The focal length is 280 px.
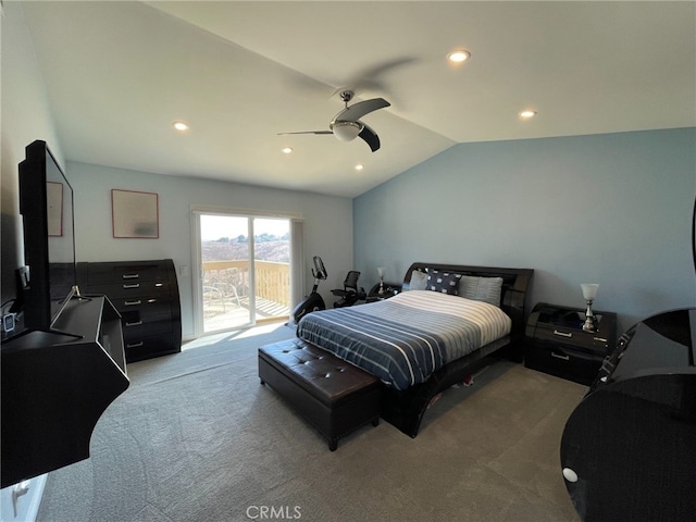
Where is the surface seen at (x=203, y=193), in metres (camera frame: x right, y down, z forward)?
(-2.14, -1.01, 4.22)

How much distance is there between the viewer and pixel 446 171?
437cm

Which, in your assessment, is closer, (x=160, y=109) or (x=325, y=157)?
(x=160, y=109)

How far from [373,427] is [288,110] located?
2.92m

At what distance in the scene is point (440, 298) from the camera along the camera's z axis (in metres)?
3.60

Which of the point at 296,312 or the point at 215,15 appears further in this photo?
the point at 296,312

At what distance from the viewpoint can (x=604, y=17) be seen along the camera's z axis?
1372 mm

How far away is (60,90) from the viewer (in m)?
2.23

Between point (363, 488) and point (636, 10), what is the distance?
280cm

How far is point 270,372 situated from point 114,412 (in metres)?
1.28

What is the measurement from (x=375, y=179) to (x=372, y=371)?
3.76m

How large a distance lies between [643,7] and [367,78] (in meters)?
1.52

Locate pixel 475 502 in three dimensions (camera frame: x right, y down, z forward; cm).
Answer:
(70, 133, 156)

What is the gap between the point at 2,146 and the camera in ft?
3.83

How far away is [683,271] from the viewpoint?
2.69m

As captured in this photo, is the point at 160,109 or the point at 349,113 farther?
the point at 160,109

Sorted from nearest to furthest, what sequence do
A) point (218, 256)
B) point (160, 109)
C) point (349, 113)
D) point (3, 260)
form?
point (3, 260) < point (349, 113) < point (160, 109) < point (218, 256)

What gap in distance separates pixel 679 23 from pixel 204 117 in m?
3.30

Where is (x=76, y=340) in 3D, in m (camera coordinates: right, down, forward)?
(-0.90, 0.26, 0.94)

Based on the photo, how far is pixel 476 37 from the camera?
5.27 feet

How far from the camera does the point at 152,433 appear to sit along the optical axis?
2.13 m

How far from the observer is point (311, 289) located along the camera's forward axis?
5.51m

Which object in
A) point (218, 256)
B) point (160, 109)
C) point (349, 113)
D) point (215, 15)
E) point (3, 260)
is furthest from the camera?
point (218, 256)
